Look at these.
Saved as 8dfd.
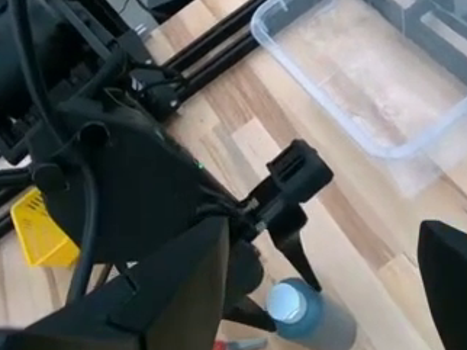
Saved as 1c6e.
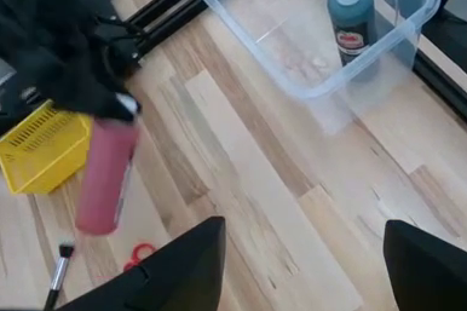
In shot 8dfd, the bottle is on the right.
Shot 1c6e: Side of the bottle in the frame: left.
